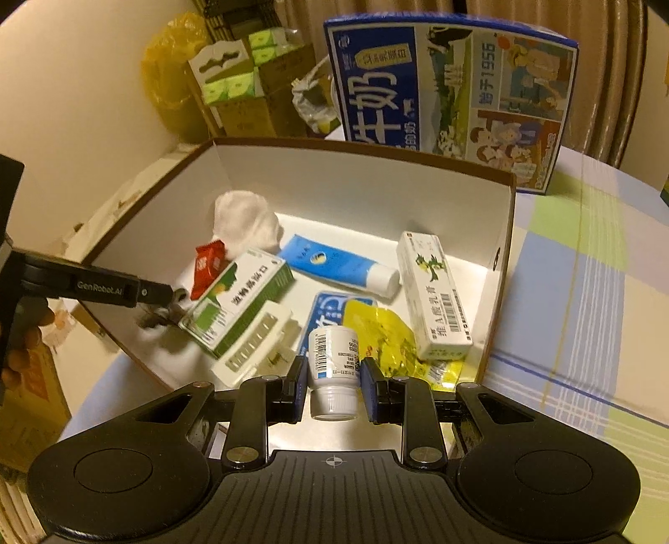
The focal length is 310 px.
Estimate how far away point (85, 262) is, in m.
0.24
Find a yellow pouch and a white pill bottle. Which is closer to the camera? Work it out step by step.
Yellow pouch: pixel (383, 334), depth ~ 23.4 cm
White pill bottle: pixel (333, 372), depth ~ 13.3 cm
Compare the depths: 13.3 < 23.4
Closer to the camera: white pill bottle
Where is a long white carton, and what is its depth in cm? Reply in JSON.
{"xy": [435, 295], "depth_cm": 24.7}
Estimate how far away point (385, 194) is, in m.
0.29
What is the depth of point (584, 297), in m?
0.25
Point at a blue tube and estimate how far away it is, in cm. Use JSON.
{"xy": [339, 265], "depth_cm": 31.2}
